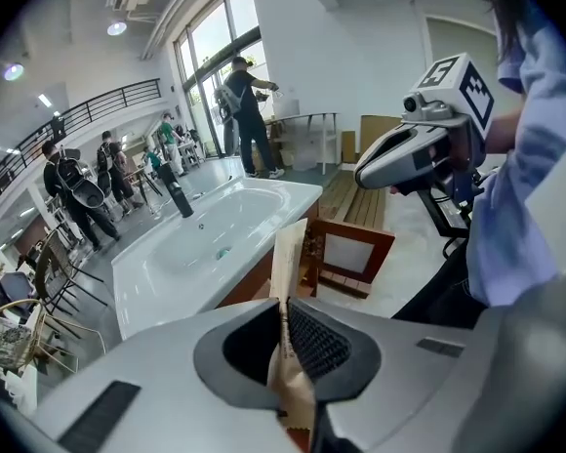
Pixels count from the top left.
Q: In this photo, does pixel (x=310, y=262) lie less than 0.29 meters from the point the shot was taken from? Yes or no?
A: no
Q: How far is it from pixel (x=310, y=262) over to pixel (x=328, y=256)? Use a full sentence.
A: The segment joining pixel (x=310, y=262) and pixel (x=328, y=256) has a length of 0.104 meters.
Q: Which is farther away in this picture, pixel (x=380, y=273) or pixel (x=328, y=256)? Use a full sentence.
A: Comparing pixel (x=328, y=256) and pixel (x=380, y=273), the more distant object is pixel (x=380, y=273).
